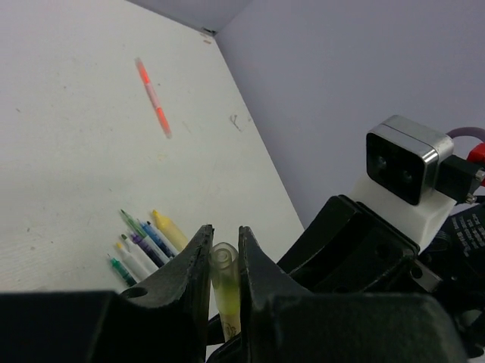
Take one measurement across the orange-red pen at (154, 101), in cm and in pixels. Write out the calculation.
True size ≈ 15.4 cm
Opposite edges: (136, 58), (170, 137)
Apparent size = √((170 − 136)² + (137 − 58)²) = 86 px
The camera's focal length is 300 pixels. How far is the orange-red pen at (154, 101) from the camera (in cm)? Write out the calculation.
Distance from the camera = focal length × true size / apparent size = 300 × 15.4 / 86 = 53.7 cm
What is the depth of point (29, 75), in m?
0.349
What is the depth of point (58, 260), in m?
0.293
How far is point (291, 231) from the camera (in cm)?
68.4
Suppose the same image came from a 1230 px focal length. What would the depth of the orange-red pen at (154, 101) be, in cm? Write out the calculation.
Distance from the camera = focal length × true size / apparent size = 1230 × 15.4 / 86 = 220.3 cm
